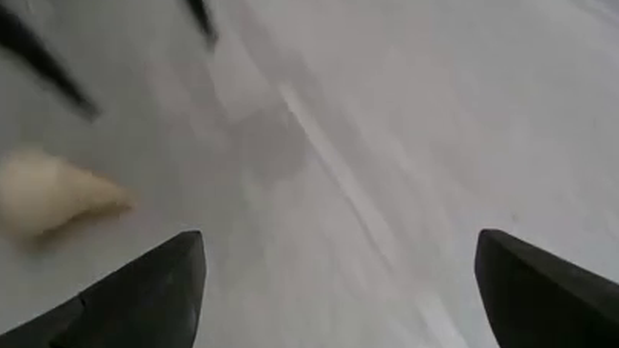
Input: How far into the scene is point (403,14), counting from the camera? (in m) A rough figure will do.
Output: 0.33 meters or so.
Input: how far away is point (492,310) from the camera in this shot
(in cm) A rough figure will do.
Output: Roughly 10 centimeters from the viewpoint.
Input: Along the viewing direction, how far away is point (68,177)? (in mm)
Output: Maybe 253 millimeters.
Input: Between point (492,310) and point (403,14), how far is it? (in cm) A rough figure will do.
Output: About 27 centimeters, straight-line.
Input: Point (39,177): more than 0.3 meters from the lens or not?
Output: nope
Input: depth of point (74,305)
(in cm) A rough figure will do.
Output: That's 7 centimeters.
